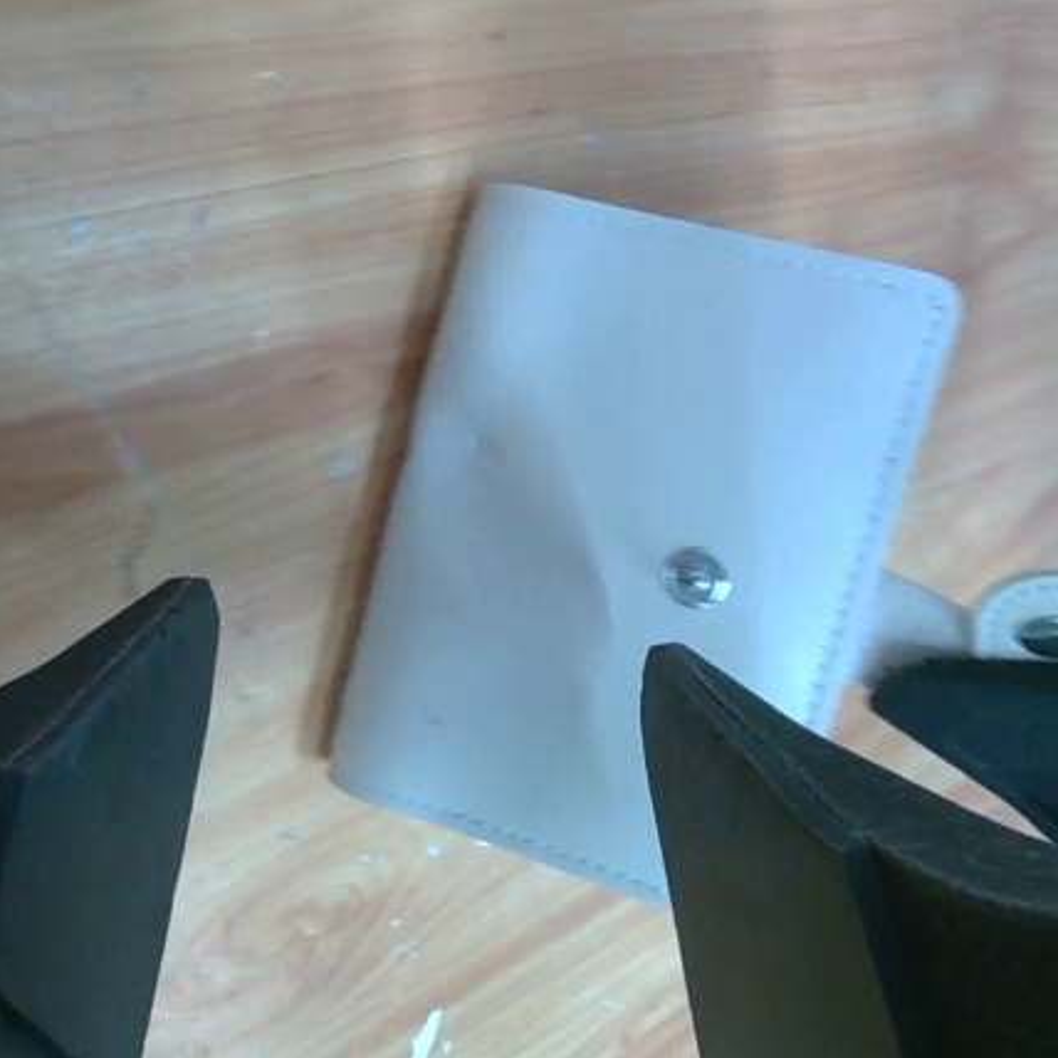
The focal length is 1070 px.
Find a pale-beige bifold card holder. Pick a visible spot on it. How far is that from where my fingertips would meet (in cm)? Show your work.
Where the fingertips would meet: pixel (421, 650), depth ≈ 14.9 cm
Pale-beige bifold card holder: pixel (681, 384), depth ≈ 16.8 cm
Ahead = object depth − fingertip depth = 16.8 − 14.9 = 1.9 cm
Right of the fingertips ≈ 4.1 cm
Down from the fingertips ≈ -3.9 cm
Distance = √(ahead² + right² + down²) = √(1.9² + 4.1² + (-3.9)²) = 6.0 cm
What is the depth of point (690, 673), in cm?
12.5
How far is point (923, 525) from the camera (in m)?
0.30
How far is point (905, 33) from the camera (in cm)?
23.7
